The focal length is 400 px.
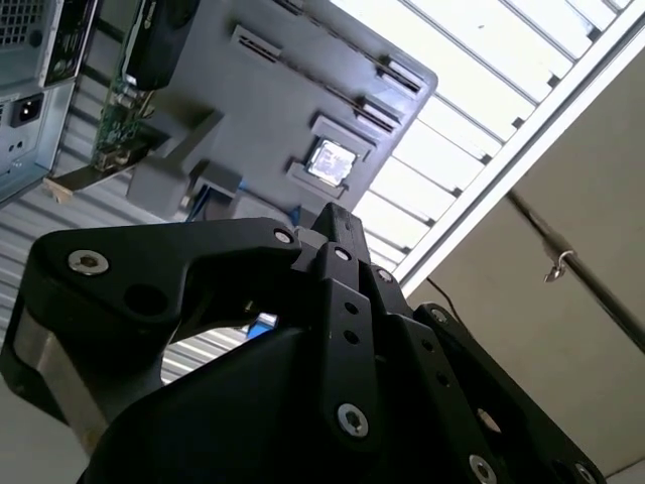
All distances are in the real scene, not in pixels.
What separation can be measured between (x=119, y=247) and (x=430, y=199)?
34.6cm

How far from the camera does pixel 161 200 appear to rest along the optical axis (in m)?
0.23

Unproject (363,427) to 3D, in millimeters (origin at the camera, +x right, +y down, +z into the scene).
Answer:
(7, 29, 62)

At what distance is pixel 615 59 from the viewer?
1.058 ft

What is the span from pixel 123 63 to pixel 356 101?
17.5cm

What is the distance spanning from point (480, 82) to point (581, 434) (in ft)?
7.54

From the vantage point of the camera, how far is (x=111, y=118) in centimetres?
27.5

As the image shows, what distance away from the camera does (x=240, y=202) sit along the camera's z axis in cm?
35.4

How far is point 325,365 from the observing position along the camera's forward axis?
0.231 feet

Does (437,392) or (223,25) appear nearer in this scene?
(437,392)

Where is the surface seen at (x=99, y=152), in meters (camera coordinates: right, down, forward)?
(-0.158, -0.063, 0.281)

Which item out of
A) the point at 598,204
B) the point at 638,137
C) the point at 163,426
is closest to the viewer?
the point at 163,426

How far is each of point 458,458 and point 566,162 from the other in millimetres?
1390

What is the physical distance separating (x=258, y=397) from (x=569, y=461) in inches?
2.54

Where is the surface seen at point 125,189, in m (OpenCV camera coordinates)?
(-0.190, -0.051, 0.385)

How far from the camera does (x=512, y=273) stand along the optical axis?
56.57 inches

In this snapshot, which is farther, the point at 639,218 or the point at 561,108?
the point at 639,218

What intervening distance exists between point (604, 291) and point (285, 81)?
1.350 feet

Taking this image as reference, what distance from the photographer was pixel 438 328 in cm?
10.9

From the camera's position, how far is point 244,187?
1.225 ft

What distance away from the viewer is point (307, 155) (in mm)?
357

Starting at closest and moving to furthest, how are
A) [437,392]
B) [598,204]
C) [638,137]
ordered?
[437,392], [638,137], [598,204]

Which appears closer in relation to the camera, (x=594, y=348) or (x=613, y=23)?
(x=613, y=23)
